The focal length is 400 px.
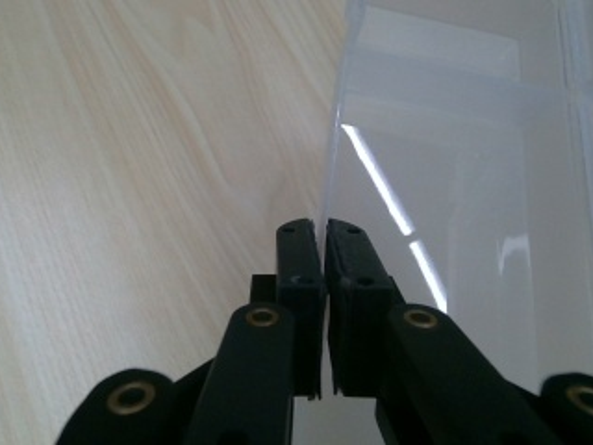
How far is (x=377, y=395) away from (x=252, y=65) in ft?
0.554

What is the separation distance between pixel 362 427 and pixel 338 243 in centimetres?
8.6

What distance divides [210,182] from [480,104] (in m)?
0.148

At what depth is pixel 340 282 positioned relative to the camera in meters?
0.078

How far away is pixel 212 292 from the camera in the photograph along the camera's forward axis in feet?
0.511

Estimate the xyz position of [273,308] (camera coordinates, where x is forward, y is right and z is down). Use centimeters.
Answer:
(7.2, -0.4, 1.5)

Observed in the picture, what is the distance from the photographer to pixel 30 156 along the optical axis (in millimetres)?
160

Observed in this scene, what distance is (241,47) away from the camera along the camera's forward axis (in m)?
0.201

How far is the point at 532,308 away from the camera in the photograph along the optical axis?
0.184 metres

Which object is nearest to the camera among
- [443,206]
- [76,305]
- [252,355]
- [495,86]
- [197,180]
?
[252,355]

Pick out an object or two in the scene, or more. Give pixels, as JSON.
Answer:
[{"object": "clear box", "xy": [460, 186]}]

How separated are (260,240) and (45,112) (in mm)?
109

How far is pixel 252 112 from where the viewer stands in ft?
0.619

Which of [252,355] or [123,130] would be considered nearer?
[252,355]

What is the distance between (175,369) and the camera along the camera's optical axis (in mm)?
143

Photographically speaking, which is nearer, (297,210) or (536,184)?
(297,210)

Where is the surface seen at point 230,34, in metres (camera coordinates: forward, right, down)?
(0.203, -0.034, -0.096)

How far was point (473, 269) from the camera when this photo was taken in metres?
0.185
